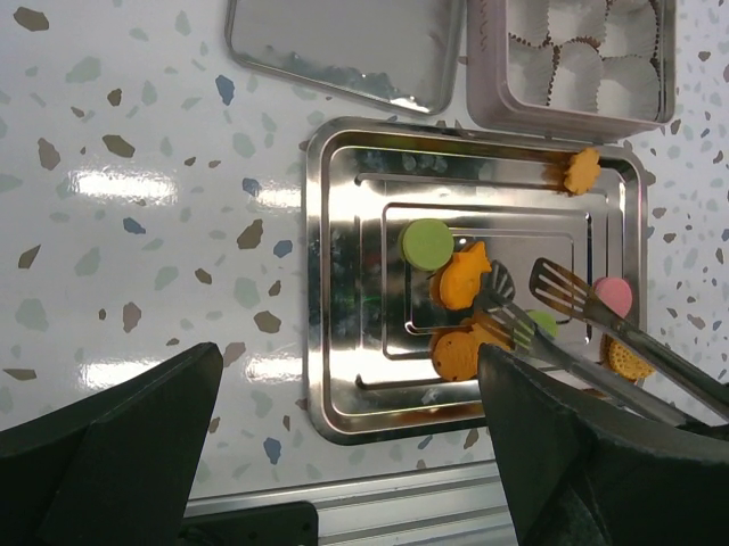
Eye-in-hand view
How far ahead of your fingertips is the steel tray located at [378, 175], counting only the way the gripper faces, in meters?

0.223 meters

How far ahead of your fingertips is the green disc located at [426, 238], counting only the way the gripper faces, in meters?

0.189 meters

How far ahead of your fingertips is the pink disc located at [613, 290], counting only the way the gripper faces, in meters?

0.199 meters

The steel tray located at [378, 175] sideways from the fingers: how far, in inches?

right by 0.6 inches

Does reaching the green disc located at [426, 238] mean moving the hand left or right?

right

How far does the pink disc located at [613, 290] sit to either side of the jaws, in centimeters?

right by 25.0 centimeters

